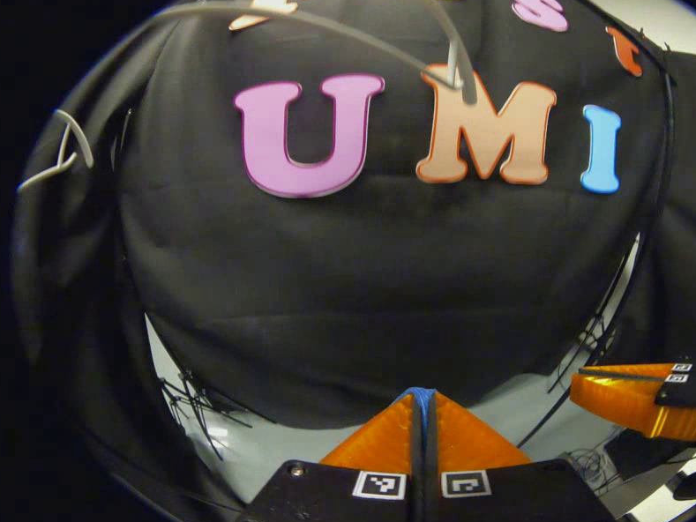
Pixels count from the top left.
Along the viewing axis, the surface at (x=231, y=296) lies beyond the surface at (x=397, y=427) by 0.510 meters.
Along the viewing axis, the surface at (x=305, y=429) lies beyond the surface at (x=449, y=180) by 0.377 meters.
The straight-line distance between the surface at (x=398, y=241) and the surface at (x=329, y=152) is 0.248 meters.
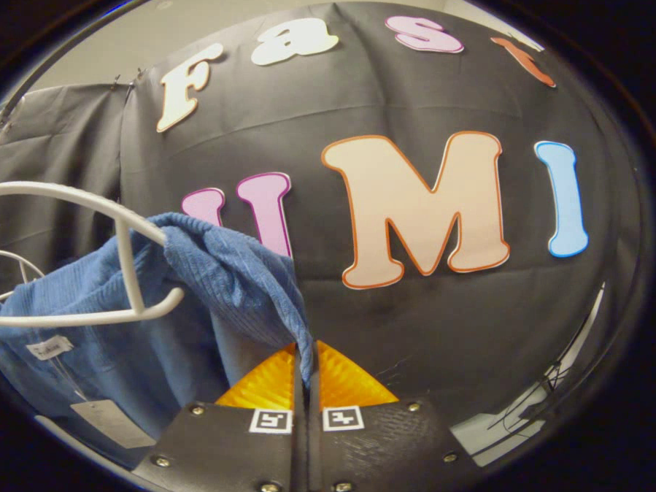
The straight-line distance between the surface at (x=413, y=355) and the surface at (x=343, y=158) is 0.470 meters.
